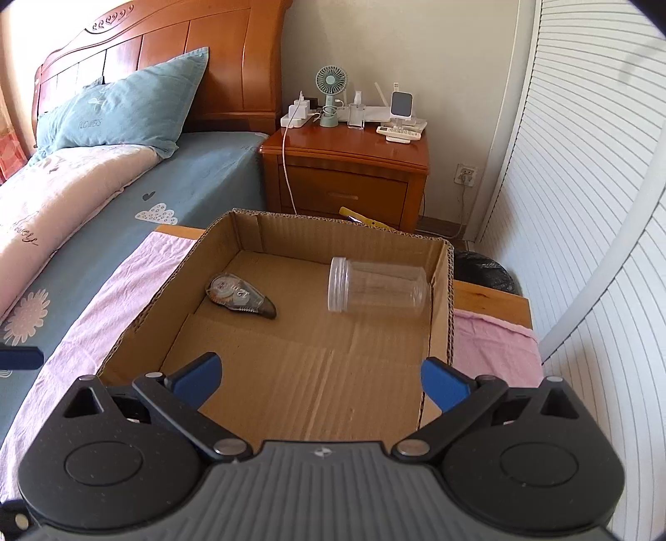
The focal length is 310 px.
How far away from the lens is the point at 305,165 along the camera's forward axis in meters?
0.824

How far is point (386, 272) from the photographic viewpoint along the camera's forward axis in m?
0.313

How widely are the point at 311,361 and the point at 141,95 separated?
101.2cm

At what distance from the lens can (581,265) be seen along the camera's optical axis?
0.464 meters

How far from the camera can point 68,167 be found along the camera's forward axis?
0.633 m

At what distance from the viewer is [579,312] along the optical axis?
411 millimetres

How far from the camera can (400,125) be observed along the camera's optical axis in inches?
34.32

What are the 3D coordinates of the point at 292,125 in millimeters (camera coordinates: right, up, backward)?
(-92, 508, -895)

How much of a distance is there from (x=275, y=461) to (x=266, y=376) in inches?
8.66

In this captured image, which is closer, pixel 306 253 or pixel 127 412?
pixel 127 412

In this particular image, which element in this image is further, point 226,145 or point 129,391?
point 226,145

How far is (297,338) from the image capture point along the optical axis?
0.958 ft

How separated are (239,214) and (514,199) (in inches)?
37.24

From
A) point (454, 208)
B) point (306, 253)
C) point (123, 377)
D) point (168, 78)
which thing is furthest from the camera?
point (454, 208)

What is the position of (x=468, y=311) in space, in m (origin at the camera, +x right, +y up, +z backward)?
(0.170, -0.031, -0.330)

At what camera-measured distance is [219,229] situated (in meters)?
0.333

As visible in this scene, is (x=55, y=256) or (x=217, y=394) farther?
(x=55, y=256)

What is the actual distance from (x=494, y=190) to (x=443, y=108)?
38.3 cm

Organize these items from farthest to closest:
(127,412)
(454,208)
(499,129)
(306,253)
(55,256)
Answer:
(454,208) > (499,129) > (55,256) > (306,253) > (127,412)

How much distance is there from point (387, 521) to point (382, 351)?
25.1 centimetres

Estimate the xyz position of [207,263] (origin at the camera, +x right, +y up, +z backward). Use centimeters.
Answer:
(-12.4, 2.3, -32.3)

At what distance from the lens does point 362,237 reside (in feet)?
1.057

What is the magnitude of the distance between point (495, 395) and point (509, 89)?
1.178 m
